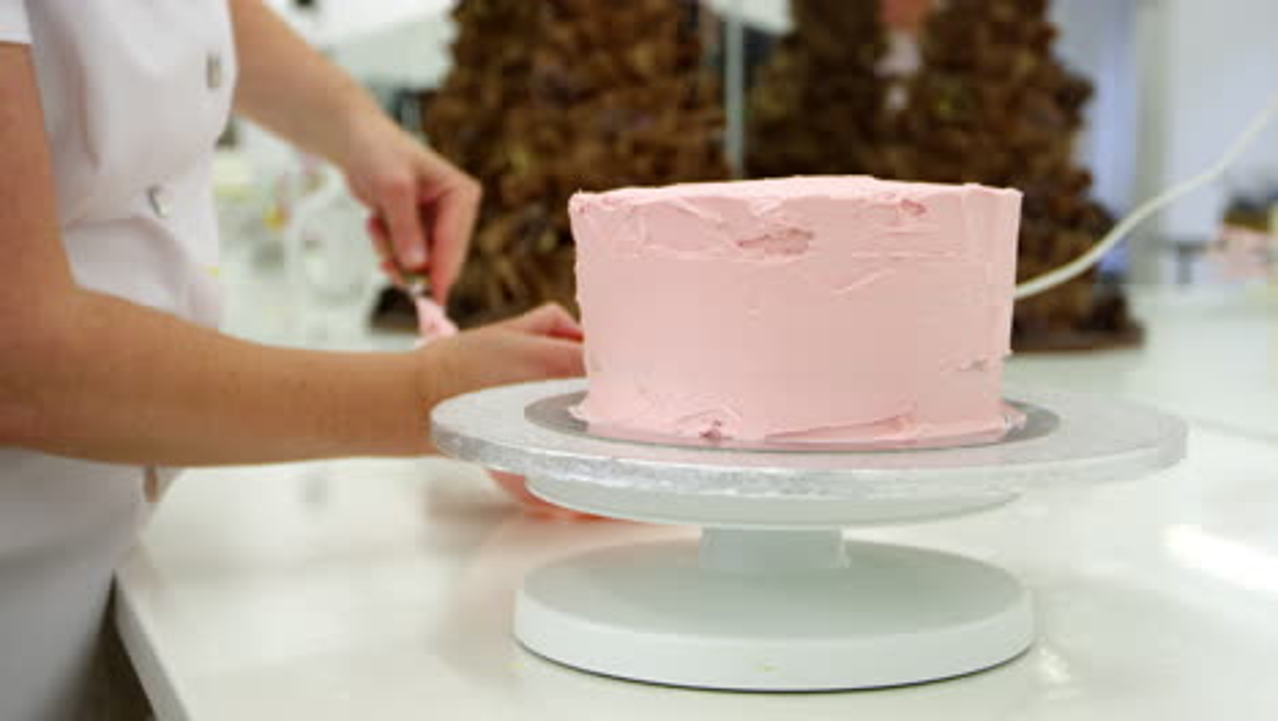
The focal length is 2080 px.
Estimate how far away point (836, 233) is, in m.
0.960
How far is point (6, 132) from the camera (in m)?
0.994
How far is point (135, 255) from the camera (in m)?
1.235
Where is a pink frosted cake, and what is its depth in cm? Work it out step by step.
Location: (798, 309)
Opposite edges: (585, 309), (1011, 304)
Size in the image = sqrt((1011 - 585)^2 + (309 - 304)^2) = 426 px
Physical size ≈ 20.0 cm
Depth = focal length * physical size / size in the image = 2080 * 20.0 / 426 = 97.7 cm
